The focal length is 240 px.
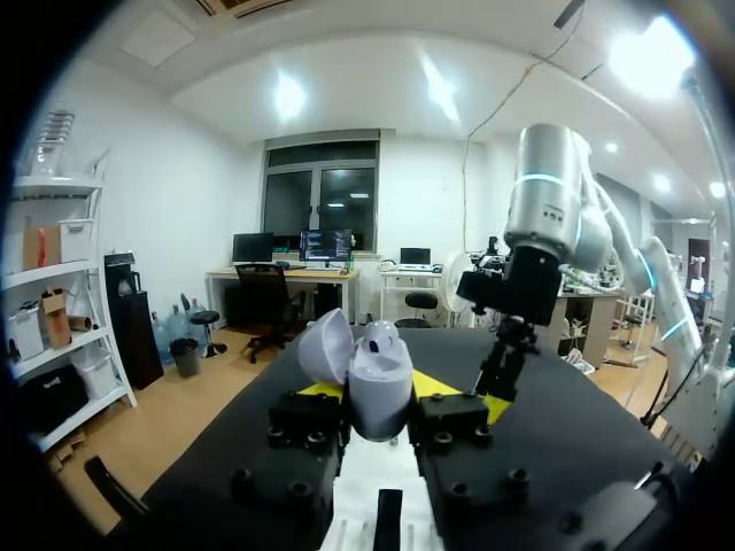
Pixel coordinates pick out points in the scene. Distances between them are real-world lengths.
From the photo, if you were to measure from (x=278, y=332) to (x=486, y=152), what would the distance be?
325.4 cm

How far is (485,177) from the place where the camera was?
8.737 ft

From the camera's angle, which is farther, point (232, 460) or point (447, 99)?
point (447, 99)

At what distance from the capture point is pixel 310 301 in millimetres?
2426

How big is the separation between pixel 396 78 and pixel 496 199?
5.934 ft

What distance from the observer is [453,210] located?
108.91 inches

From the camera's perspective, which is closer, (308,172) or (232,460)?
(232,460)

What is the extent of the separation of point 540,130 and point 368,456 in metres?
0.470

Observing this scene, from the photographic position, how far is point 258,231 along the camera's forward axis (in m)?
3.175

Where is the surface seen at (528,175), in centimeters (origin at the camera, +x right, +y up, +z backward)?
(18.4, 12.9, -23.3)

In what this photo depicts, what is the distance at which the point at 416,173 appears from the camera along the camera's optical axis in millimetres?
2765

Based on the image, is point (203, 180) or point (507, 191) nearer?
point (203, 180)

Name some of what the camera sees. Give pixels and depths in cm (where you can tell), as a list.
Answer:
- earbud case (379, 377): 8.4 cm
- lid (327, 346)

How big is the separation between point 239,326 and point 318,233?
154.0 centimetres

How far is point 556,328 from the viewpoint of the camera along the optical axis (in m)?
1.328

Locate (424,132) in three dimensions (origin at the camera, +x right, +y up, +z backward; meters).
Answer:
(0.589, 1.901, -2.642)

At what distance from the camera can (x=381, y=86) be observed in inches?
67.55

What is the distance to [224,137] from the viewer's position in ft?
7.061
